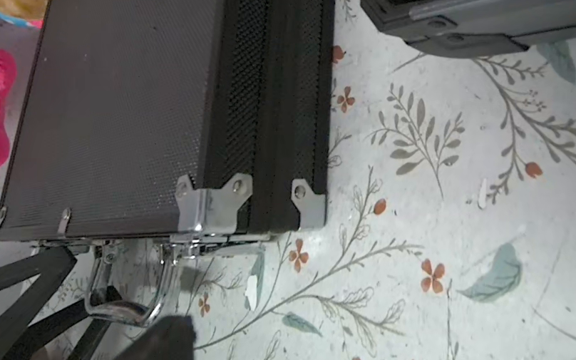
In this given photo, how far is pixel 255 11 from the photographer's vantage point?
230mm

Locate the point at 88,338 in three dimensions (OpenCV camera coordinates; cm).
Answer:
(-11.1, 8.4, 35.9)

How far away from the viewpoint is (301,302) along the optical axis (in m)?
0.255

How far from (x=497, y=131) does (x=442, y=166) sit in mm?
28

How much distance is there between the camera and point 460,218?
182mm

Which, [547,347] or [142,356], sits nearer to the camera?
[142,356]

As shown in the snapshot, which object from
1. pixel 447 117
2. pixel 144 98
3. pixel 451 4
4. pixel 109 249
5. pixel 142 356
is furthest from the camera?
pixel 109 249

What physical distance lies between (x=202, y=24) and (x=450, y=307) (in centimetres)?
16.1

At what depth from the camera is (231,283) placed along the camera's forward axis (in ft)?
1.001

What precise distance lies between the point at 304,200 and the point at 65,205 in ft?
0.540

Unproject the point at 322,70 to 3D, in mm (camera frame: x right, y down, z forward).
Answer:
(18, -53, 251)

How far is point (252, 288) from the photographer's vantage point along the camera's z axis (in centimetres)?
28.9

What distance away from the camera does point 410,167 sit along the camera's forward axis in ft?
0.672

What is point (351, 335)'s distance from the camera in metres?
0.225

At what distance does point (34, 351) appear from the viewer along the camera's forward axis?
36.4 centimetres

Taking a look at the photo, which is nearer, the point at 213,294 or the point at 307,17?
the point at 307,17

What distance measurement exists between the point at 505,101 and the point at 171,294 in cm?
25.7

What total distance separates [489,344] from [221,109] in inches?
5.42

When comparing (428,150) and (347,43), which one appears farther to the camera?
(347,43)

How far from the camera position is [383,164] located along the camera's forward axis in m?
0.218

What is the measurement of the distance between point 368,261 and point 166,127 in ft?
0.361

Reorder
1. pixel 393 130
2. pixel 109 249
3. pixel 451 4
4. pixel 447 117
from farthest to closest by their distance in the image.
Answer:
pixel 109 249 → pixel 393 130 → pixel 447 117 → pixel 451 4

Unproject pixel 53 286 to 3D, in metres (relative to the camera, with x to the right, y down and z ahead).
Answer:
(-0.120, 0.049, 0.325)
